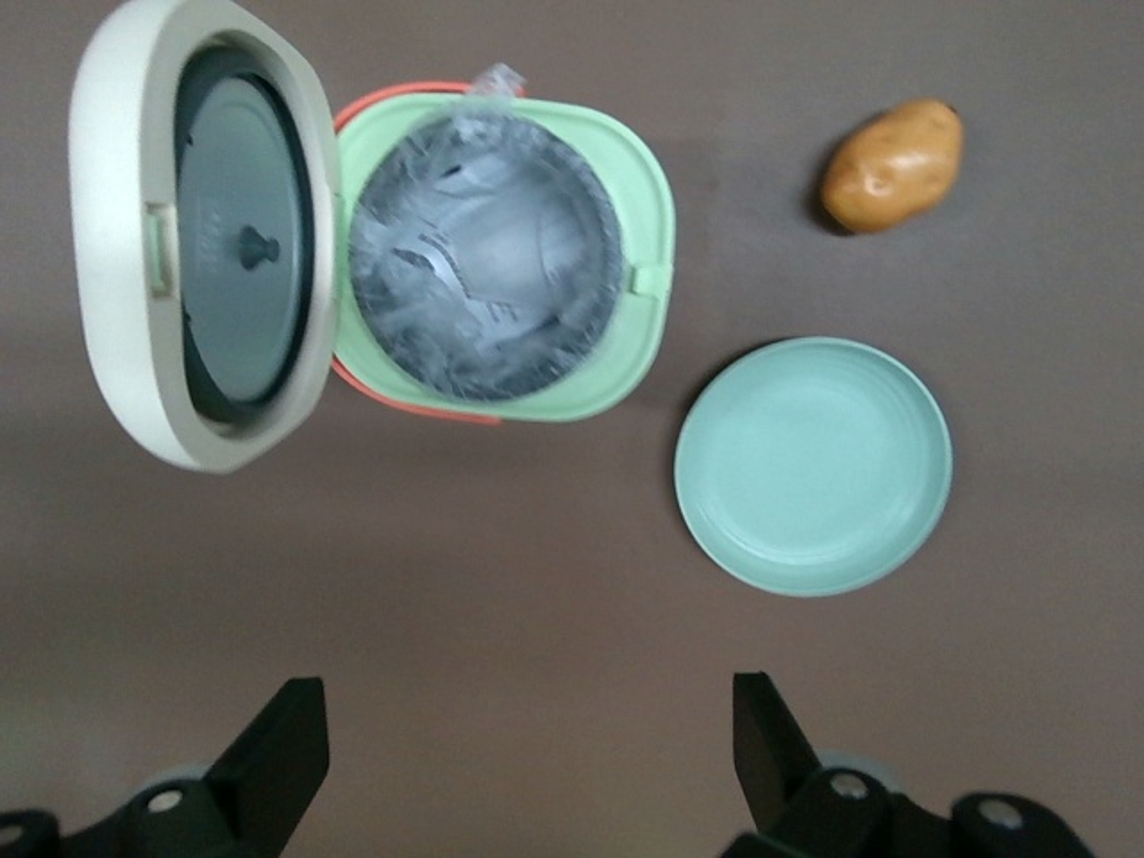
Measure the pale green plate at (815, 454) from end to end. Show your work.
Actual size ≈ 19.8 cm
Opposite edges: (676, 466), (951, 466)
Apparent size = 951 − 676 = 275 px
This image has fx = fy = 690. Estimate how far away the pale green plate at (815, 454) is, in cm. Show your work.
Distance = focal length × actual size ÷ apparent size = 690 × 19.8 ÷ 275 = 49.7 cm
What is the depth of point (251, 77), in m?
0.260
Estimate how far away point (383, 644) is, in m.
0.604
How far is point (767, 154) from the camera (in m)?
0.482
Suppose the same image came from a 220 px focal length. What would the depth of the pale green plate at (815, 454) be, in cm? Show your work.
Distance = focal length × actual size ÷ apparent size = 220 × 19.8 ÷ 275 = 15.8 cm
